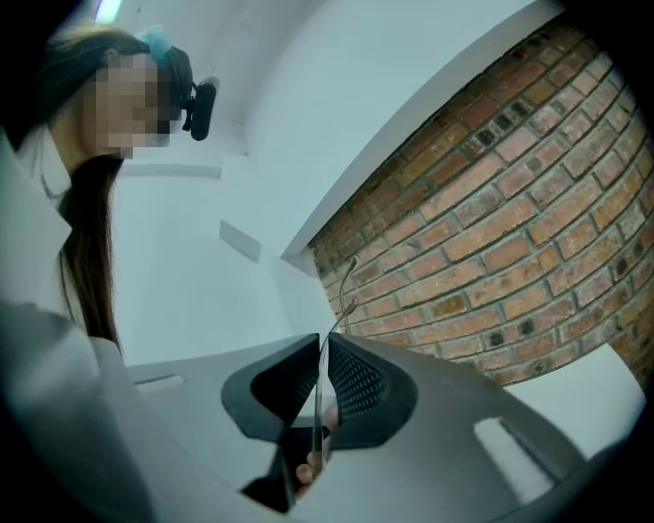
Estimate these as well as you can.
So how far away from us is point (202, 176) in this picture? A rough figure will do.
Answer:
About 69 cm.
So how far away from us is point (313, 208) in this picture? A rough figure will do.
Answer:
About 44 cm.
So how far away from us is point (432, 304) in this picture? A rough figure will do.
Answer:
About 35 cm.
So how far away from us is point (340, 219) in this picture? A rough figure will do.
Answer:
About 57 cm.
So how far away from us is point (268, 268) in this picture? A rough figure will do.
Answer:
About 64 cm.
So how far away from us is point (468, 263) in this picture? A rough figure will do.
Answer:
About 28 cm.
